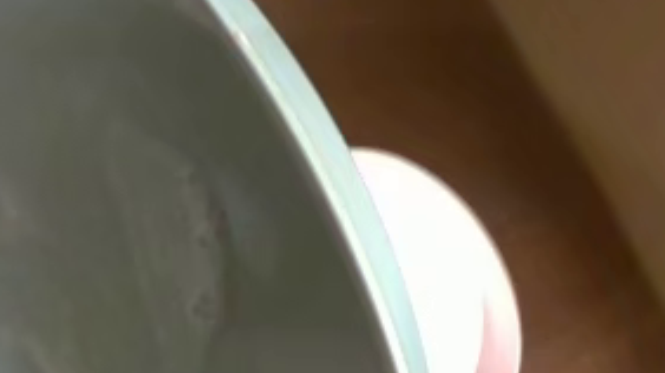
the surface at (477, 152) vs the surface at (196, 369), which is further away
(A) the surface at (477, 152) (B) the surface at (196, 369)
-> A
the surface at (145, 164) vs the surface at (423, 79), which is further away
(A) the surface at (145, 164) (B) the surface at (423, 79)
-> B
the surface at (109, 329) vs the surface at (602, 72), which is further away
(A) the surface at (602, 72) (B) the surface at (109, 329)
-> A
